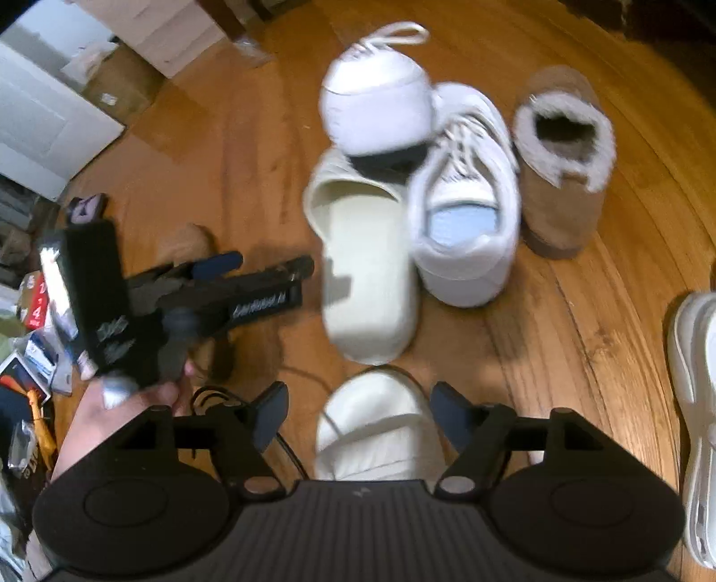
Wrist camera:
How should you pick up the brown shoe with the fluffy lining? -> Grip it gently by the edge of its opening, with one finger inside and one outside, and lift it straight up.
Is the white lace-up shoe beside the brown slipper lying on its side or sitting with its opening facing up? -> It is sitting with its opening facing up.
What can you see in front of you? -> I see several white or cream shoes and a brown fuzzy-lined slipper on a wooden floor, a hand with a black handheld device, and some clutter off to the left.
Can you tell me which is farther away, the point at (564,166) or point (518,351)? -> point (518,351)
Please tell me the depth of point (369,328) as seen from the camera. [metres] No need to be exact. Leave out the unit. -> 0.28
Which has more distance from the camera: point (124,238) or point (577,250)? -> point (124,238)
